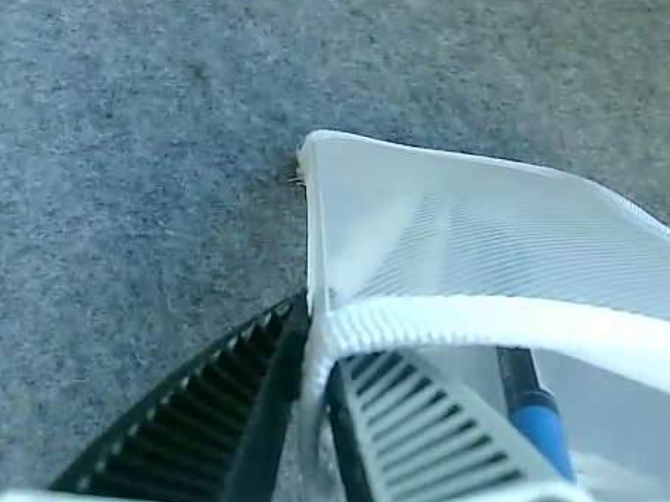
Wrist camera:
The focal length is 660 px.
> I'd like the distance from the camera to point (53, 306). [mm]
256 millimeters.
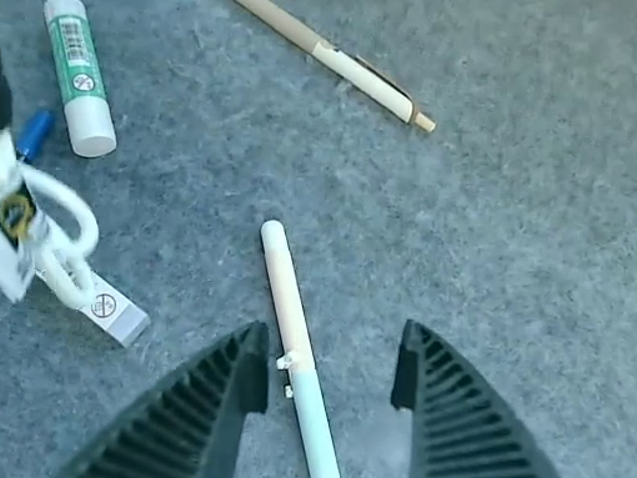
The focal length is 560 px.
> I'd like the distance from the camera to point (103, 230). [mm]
250 millimeters.
